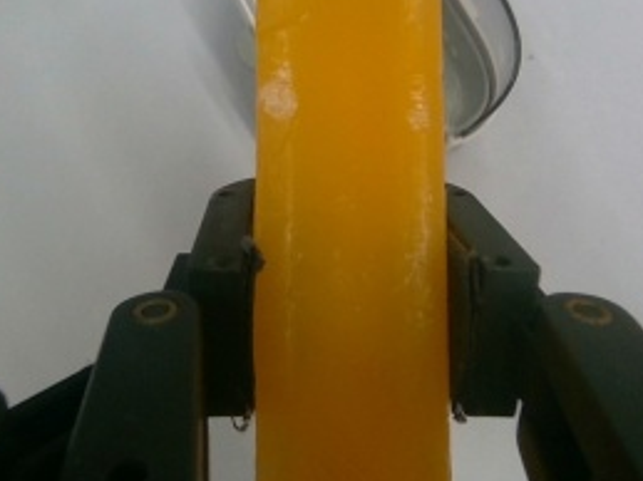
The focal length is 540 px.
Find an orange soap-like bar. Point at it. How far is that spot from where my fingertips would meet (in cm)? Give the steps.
Where the fingertips would meet: at (334, 234), depth ≈ 11.2 cm
Orange soap-like bar: at (348, 214), depth ≈ 8.3 cm
Forward = object depth - fingertip depth = 8.3 - 11.2 = -2.9 cm
Right of the fingertips ≈ 0.0 cm
Down from the fingertips ≈ -0.5 cm
Straight-line distance = √(forward² + right² + down²) = √((-2.9)² + 0.0² + (-0.5)²) = 2.9 cm
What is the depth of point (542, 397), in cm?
7.0
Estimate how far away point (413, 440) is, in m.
0.08
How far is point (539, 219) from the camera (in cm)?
23.6
